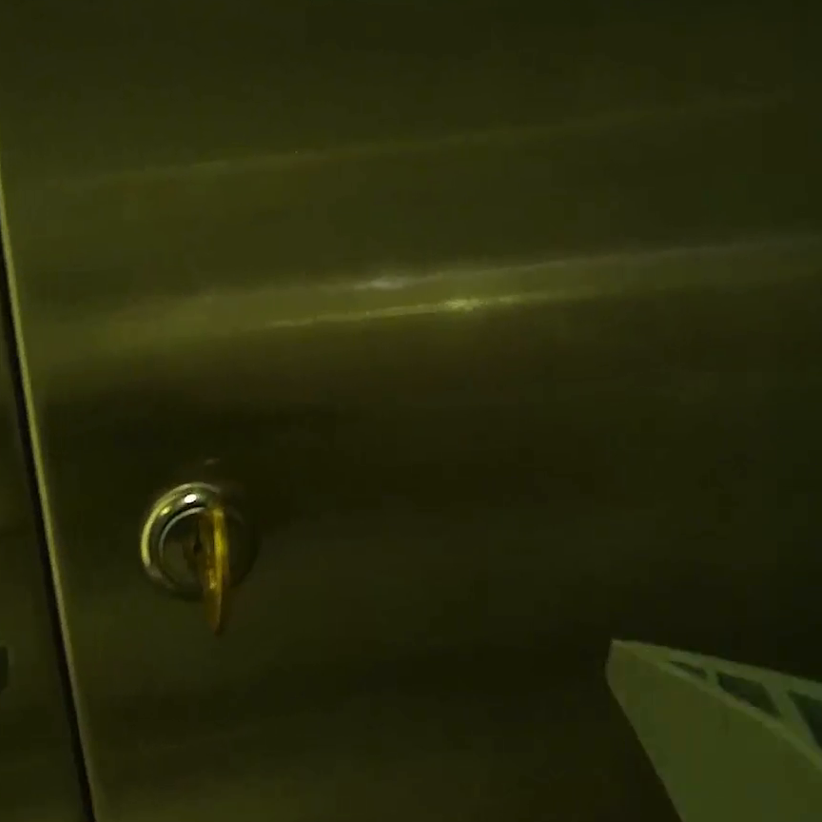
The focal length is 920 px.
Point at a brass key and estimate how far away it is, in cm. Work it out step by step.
Position in the image: (213, 601)
Edges: (153, 505), (240, 578)
Apparent size = √((240 − 153)² + (578 − 505)²) = 114 px
Actual size ≈ 2.1 cm
Depth = focal length × actual size ÷ apparent size = 920 × 2.1 ÷ 114 = 16.9 cm
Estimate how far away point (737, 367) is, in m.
0.193
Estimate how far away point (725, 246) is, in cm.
18.9
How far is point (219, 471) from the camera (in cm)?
16.8
